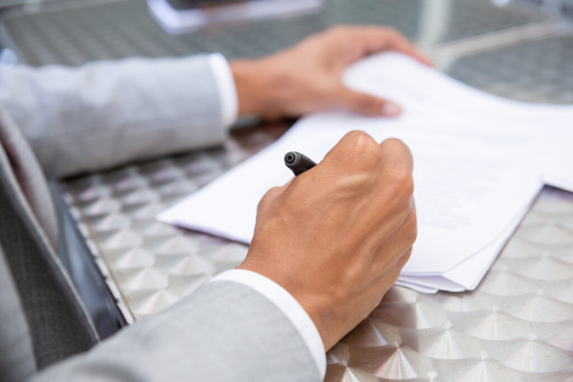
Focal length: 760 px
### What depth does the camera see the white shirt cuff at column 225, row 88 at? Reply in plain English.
Roughly 30.8 in from the viewpoint.

